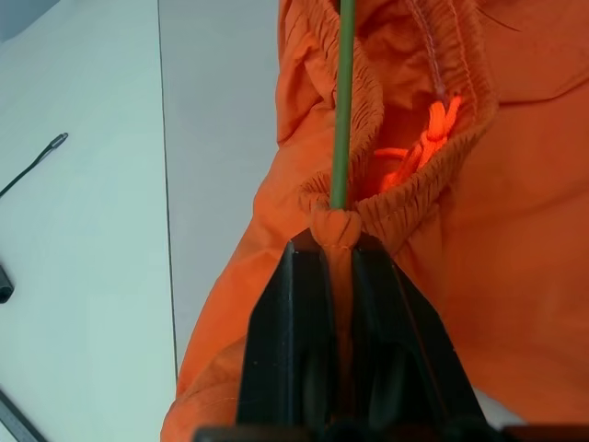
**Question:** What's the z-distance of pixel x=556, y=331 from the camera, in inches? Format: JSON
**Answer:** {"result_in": 6.7}

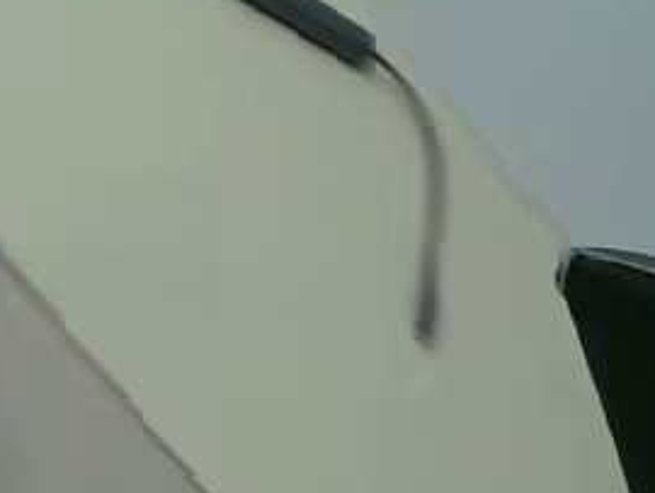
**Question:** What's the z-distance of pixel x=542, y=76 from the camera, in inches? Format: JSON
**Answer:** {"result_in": 22.2}

